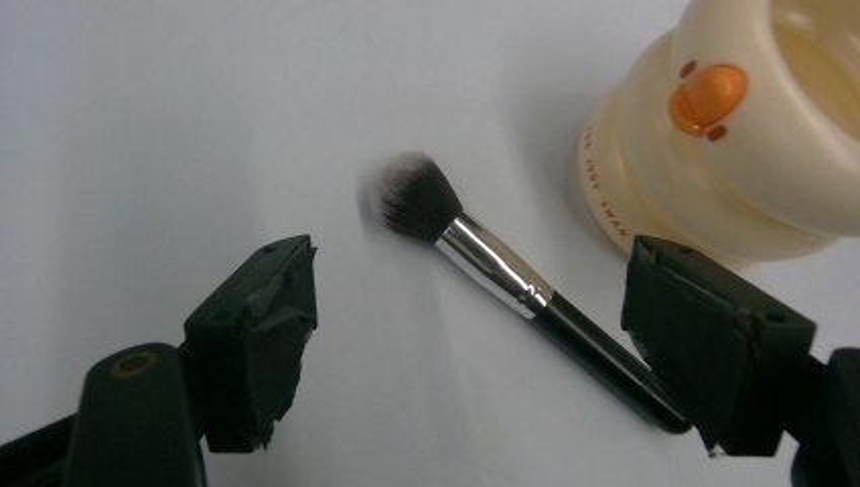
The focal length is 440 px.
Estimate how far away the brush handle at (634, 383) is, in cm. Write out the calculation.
Physical span ~ 7.6 cm
Edge pixels: (546, 309), (689, 429)
Span in the image = sqrt((689 - 546)**2 + (429 - 309)**2) = 187 px
Distance from the camera = focal length * physical span / span in the image = 440 * 7.6 / 187 = 17.9 cm
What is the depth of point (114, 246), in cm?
17.3
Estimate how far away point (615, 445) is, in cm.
18.3
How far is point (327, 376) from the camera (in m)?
0.173
